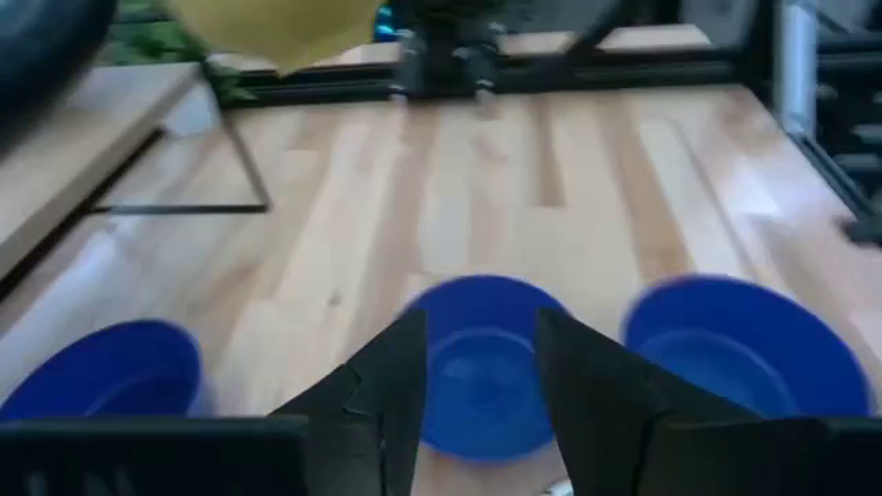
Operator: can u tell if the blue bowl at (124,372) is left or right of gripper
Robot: Left.
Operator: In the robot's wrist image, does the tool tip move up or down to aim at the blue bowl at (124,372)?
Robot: Down.
